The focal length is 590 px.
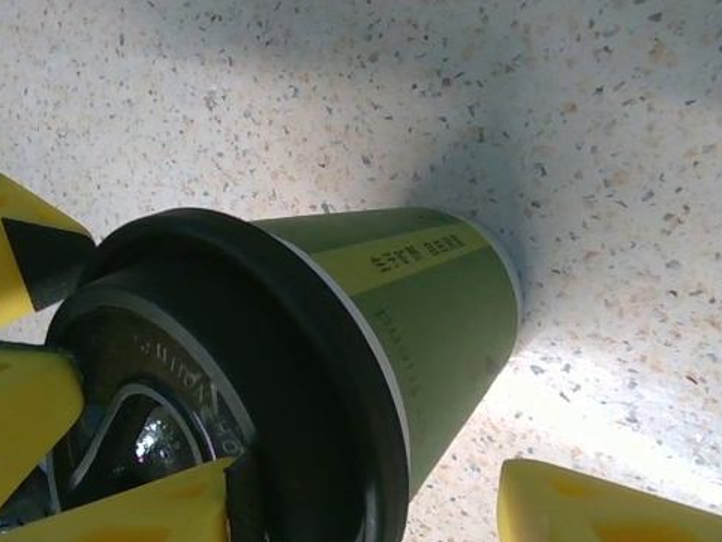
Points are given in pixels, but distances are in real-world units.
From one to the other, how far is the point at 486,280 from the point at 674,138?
0.206 ft

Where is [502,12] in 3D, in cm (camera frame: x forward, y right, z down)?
(17.3, 4.2, -7.7)

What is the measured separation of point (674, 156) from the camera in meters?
0.155

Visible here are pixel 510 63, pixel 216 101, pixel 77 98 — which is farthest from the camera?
pixel 77 98

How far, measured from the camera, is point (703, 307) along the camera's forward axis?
6.29 inches

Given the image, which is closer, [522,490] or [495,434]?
[522,490]

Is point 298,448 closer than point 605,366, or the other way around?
point 298,448

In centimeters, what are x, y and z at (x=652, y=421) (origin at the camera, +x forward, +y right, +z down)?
(17.4, 8.8, 4.5)

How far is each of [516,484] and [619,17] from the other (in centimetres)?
13.1

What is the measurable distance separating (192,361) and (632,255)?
12.9 centimetres

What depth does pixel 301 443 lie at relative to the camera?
9.2 cm

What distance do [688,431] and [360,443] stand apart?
0.123 meters

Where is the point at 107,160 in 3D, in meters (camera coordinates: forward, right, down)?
(0.300, -0.130, -0.056)

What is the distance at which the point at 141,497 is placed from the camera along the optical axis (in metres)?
0.076

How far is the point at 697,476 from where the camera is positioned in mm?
171

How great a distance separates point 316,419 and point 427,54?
13.6 centimetres

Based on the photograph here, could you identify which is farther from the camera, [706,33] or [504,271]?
[504,271]

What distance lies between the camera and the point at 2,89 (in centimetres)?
34.2

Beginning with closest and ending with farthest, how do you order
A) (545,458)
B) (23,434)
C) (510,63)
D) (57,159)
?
(23,434)
(510,63)
(545,458)
(57,159)

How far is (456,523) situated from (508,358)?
80mm

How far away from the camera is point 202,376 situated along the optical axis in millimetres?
96

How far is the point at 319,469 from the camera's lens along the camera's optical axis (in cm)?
9.4

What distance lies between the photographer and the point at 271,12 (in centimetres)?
22.0
